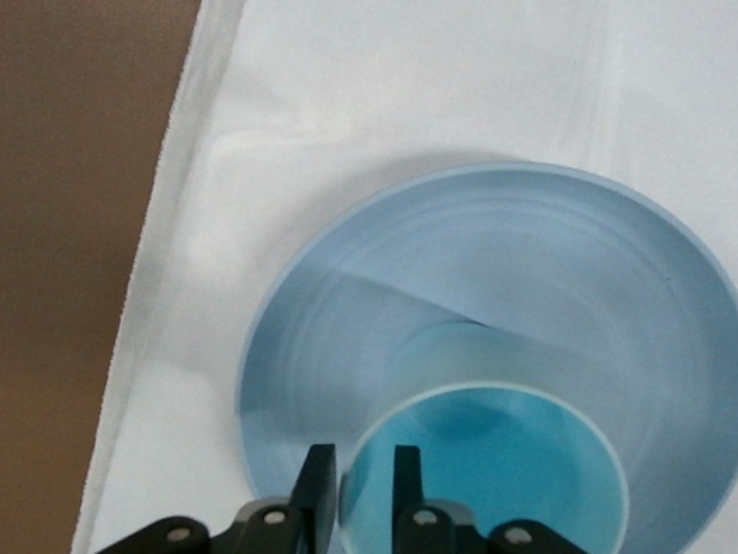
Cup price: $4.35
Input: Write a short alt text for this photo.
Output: Robot gripper at a cup on a plate
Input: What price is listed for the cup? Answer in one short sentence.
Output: The cup is listed at $4.35.
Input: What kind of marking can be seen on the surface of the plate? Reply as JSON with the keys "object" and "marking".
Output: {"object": "plate", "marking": "faint concentric rings"}
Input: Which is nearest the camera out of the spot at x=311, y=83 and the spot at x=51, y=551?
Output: the spot at x=311, y=83
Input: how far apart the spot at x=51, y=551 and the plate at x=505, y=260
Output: 24.3 centimetres
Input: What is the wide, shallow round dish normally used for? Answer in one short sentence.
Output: It is normally used for holding or serving food.
